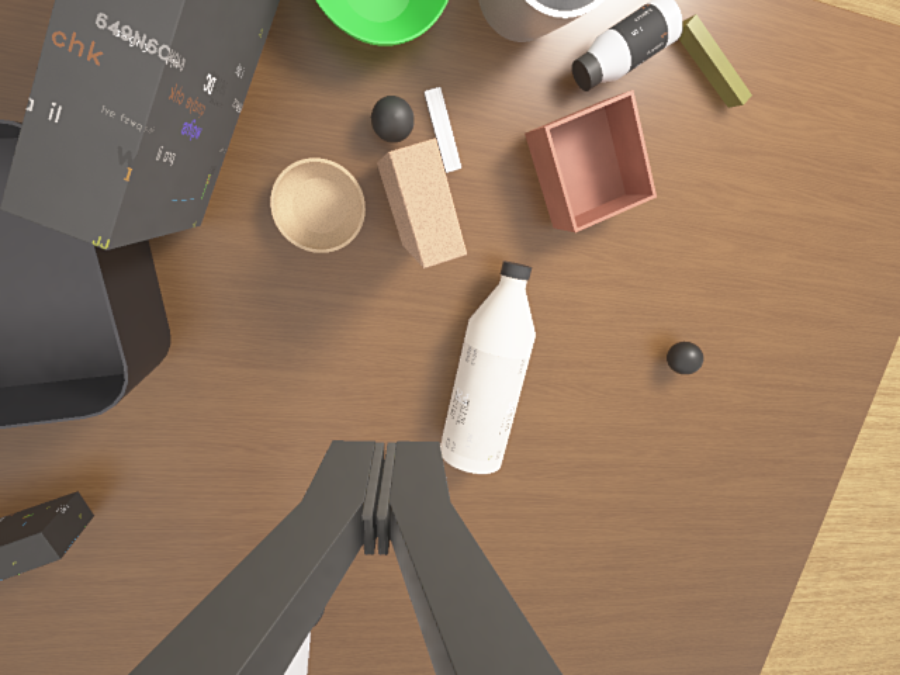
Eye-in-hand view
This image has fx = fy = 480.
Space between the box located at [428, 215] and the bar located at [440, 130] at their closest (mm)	29 millimetres
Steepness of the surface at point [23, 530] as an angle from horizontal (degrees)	90 deg
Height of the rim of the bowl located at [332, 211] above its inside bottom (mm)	19 millimetres
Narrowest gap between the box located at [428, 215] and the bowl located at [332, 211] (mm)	22 millimetres
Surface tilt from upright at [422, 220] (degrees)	90 deg
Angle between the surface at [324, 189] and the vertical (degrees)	90 deg
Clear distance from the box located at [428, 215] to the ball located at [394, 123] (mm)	11 millimetres
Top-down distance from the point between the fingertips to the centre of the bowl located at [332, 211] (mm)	50 millimetres
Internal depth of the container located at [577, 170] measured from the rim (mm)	50 millimetres
